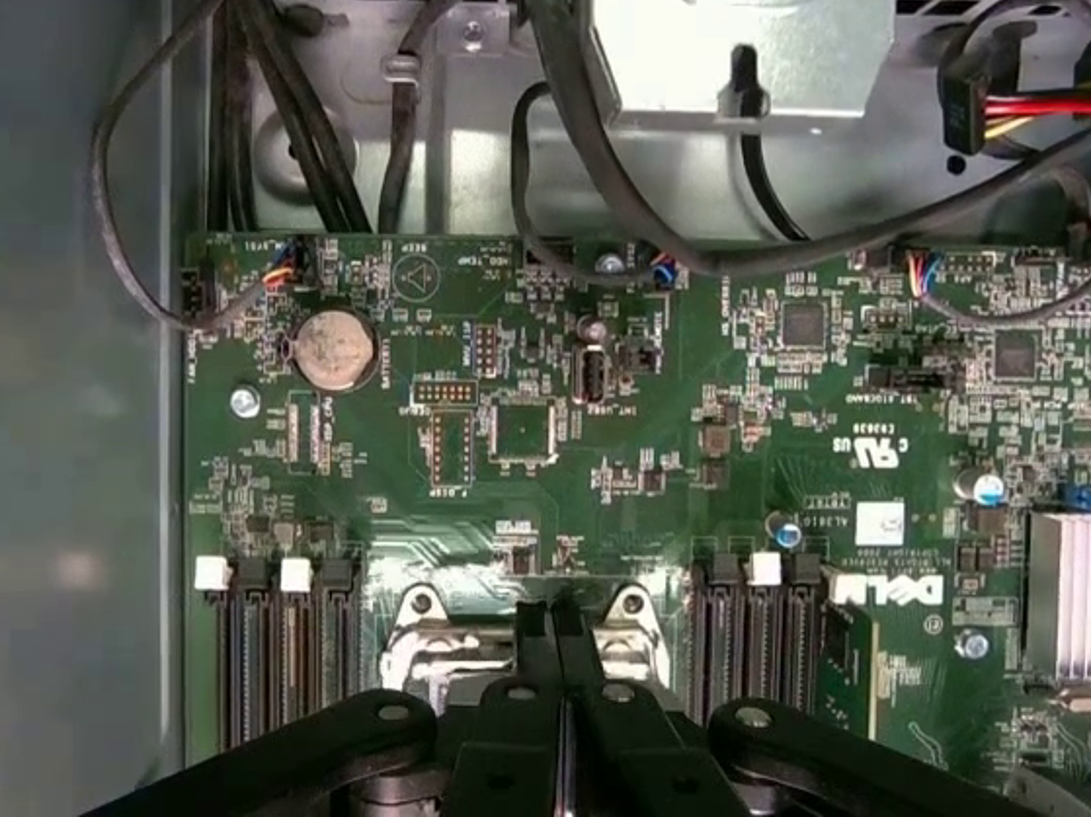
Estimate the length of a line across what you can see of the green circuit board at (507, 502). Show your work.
True size ≈ 22.5 cm
Edge pixels: (187, 491), (1027, 521)
Apparent size = √((1027 − 187)² + (521 − 491)²) = 841 px
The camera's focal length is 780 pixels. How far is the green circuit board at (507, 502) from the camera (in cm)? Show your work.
Distance from the camera = focal length × true size / apparent size = 780 × 22.5 / 841 = 20.9 cm
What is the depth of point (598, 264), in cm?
20.1
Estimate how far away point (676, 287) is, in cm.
20.3
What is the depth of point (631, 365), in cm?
20.1
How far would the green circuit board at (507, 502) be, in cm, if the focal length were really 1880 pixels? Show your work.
Distance from the camera = focal length × true size / apparent size = 1880 × 22.5 / 841 = 50.3 cm
